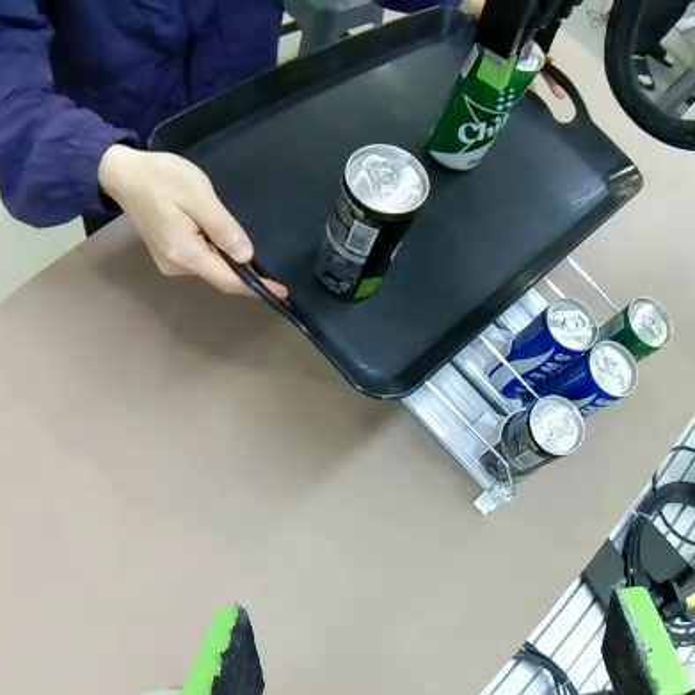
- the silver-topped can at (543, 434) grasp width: 2.0 inches
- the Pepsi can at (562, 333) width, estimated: 2.0 inches
